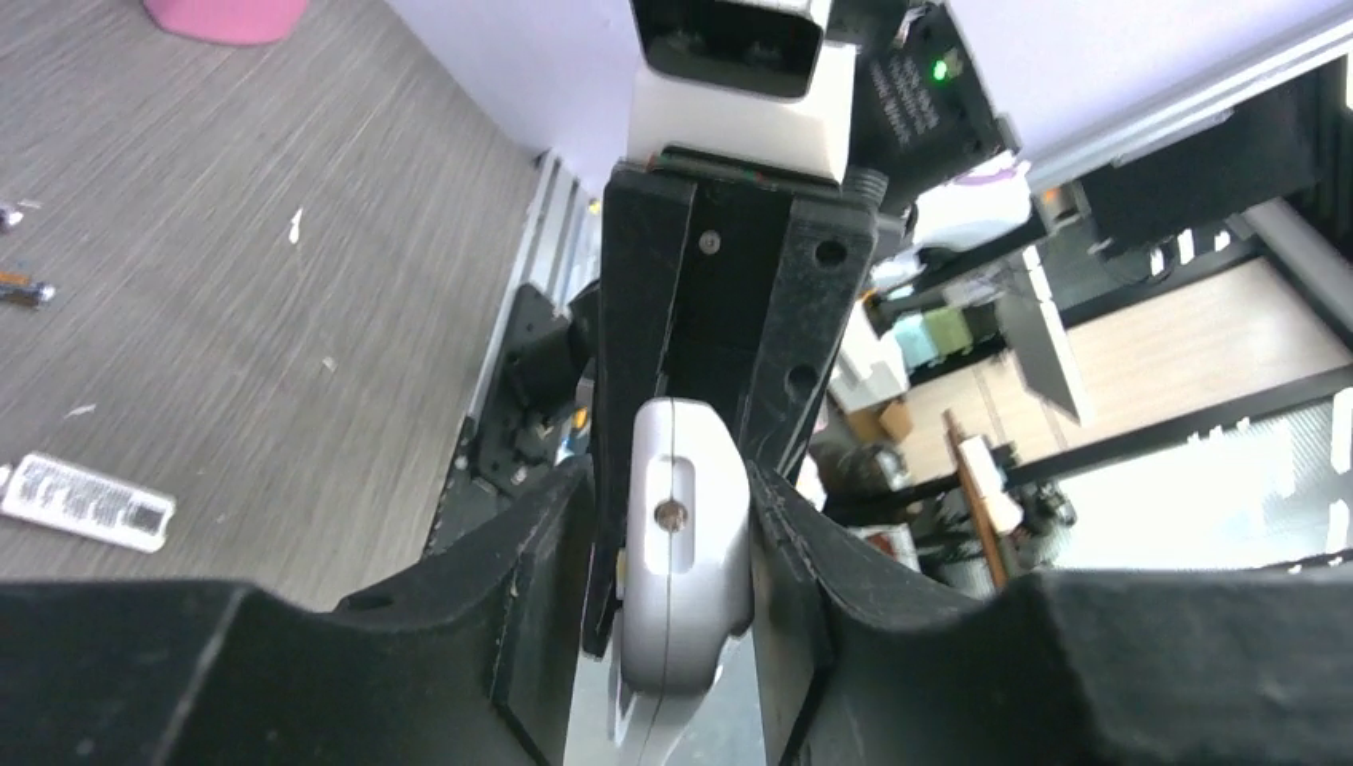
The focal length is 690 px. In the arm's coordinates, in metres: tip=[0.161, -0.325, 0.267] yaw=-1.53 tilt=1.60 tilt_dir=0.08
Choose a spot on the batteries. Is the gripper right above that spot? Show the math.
Batteries: pixel (23, 291)
Going straight down, the gripper lands at: (129, 704)
Gap right in the image: about -0.111 m
Gap up in the image: about 0.130 m
Image right, in the arm's axes = (cos(yaw), sin(yaw)) = (cos(-1.53), sin(-1.53)) = (0.041, -0.999)
Image up, in the arm's axes = (-sin(yaw), cos(yaw)) = (0.999, 0.041)
Move = gap right * image right + gap up * image up = -0.111 * (0.041, -0.999) + 0.130 * (0.999, 0.041) = (0.125, 0.116) m
Target = tip + move = (0.161, -0.325) + (0.125, 0.116) = (0.286, -0.209) m
Distance to move = sqrt(0.125^2 + 0.116^2) = 0.171 m
Lined up (within 0.02 m)? 0.171 >= 0.02, so no
